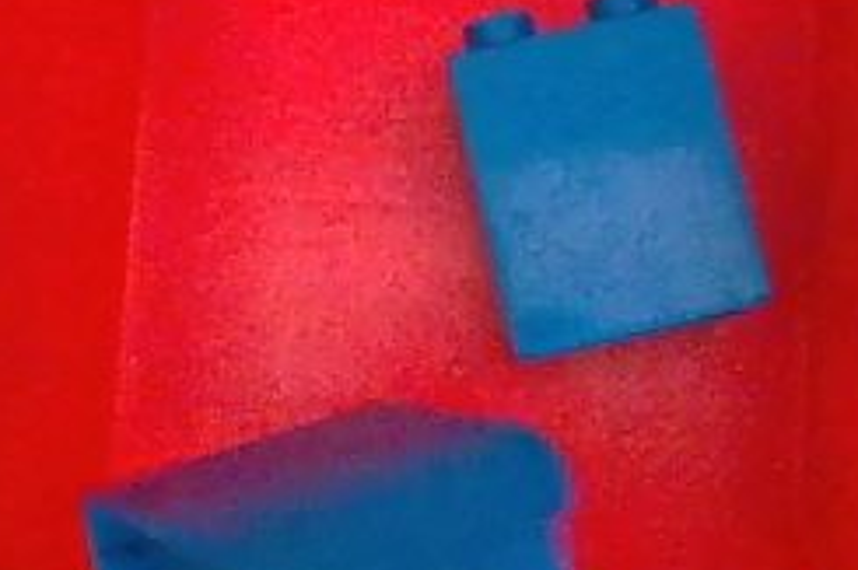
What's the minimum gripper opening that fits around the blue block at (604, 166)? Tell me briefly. To fit around the blue block at (604, 166), the fingers should spread 31 mm.
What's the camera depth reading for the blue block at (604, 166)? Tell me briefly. The distance between the lens and the blue block at (604, 166) is 165 mm.
